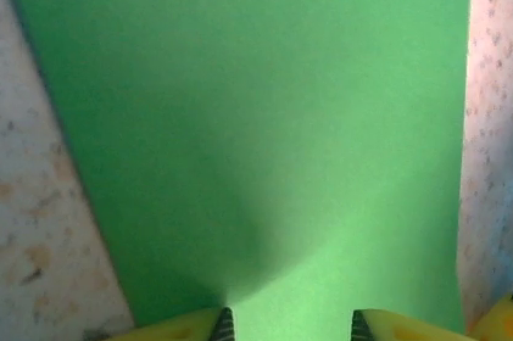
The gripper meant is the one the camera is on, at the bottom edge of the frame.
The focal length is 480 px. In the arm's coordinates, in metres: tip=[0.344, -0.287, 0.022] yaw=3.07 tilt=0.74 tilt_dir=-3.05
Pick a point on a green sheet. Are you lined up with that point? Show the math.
Green sheet: pixel (245, 29)
Spot straight below the gripper: (260, 307)
Error right in the image ≈ -0.002 m
Error up in the image ≈ 0.057 m
Image right, in the arm's axes = (cos(yaw), sin(yaw)) = (cos(3.07), sin(3.07)) = (-0.997, 0.072)
Image up, in the arm's axes = (-sin(yaw), cos(yaw)) = (-0.072, -0.997)
Move = error right * image right + error up * image up = -0.002 * (-0.997, 0.072) + 0.057 * (-0.072, -0.997) = (-0.002, -0.057) m
Goal = tip + move = (0.344, -0.287) + (-0.002, -0.057) = (0.342, -0.344) m
Distance to move = sqrt((-0.002)^2 + (-0.057)^2) = 0.057 m
Lined up (within 0.02 m)? 0.057 >= 0.02, so no
